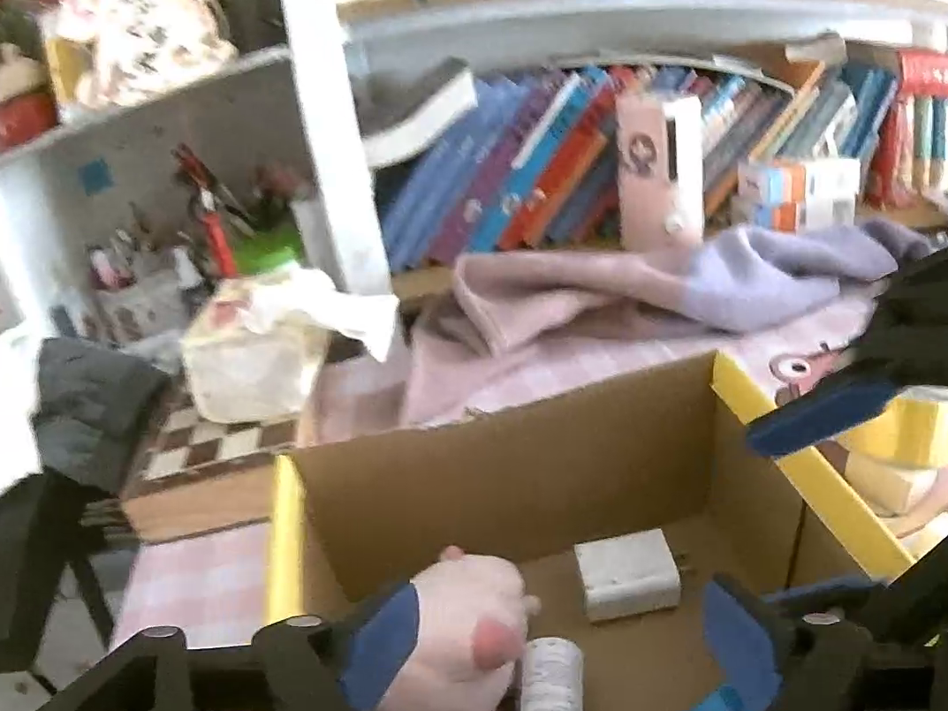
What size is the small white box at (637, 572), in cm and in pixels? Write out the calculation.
Real size ≈ 5.0 cm
Edge pixels: (583, 584), (676, 565)
Apparent size = √((676 - 583)² + (584 - 565)²) = 95 px
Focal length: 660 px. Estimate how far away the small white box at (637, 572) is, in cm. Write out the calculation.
Depth = focal length · real size / apparent size = 660 · 5.0 / 95 = 34.7 cm
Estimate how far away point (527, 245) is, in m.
0.683
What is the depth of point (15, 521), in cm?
40.7
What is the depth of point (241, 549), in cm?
41.8
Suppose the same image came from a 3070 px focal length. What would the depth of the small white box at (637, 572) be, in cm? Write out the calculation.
Depth = focal length · real size / apparent size = 3070 · 5.0 / 95 = 161.6 cm
